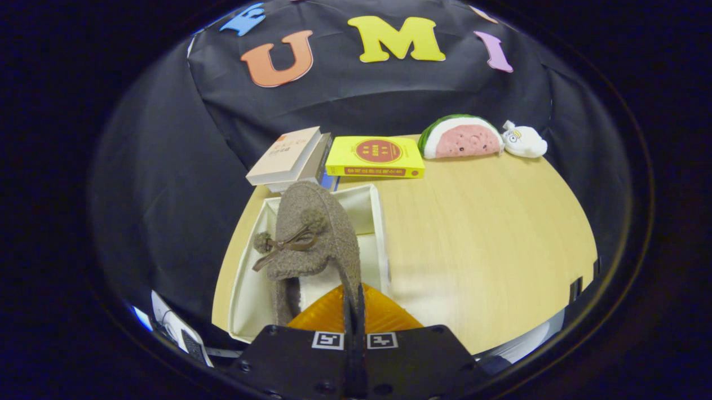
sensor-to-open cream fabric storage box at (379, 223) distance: 21.2 centimetres
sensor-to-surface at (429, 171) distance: 48.8 centimetres
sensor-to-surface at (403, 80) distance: 57.0 centimetres
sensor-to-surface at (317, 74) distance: 55.7 centimetres
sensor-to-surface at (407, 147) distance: 52.2 centimetres
